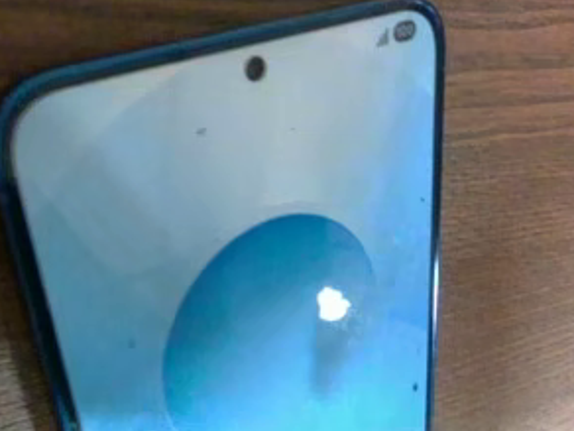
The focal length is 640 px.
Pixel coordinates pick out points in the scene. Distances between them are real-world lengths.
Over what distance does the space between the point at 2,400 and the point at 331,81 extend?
68 mm

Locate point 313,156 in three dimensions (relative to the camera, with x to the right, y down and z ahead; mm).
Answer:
(4, -9, 101)

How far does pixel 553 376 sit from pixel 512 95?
0.090 metres

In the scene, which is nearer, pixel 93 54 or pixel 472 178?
pixel 93 54

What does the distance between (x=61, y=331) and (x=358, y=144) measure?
2.16 inches

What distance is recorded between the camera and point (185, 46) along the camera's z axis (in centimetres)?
9.4

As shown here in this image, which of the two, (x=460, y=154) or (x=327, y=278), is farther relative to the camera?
(x=460, y=154)

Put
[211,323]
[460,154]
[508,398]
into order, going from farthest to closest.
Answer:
[508,398]
[460,154]
[211,323]

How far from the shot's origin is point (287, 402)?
0.112 meters

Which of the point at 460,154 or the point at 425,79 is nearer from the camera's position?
the point at 425,79

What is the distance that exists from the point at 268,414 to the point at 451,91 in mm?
72

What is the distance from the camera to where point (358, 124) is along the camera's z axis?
105mm

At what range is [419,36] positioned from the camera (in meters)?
0.109

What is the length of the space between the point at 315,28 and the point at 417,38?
0.81 inches

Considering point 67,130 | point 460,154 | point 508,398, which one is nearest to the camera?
point 67,130

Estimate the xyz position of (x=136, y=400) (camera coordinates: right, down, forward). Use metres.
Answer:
(-0.023, 0.028, 0.092)

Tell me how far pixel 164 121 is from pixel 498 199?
94 mm

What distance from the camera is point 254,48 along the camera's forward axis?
9.0cm

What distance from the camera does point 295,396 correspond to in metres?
0.113

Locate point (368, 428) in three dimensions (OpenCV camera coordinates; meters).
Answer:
(0.016, 0.042, 0.128)

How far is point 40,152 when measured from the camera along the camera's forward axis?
0.075 meters

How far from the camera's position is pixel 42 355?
0.276ft

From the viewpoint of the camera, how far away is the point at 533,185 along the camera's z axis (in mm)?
161
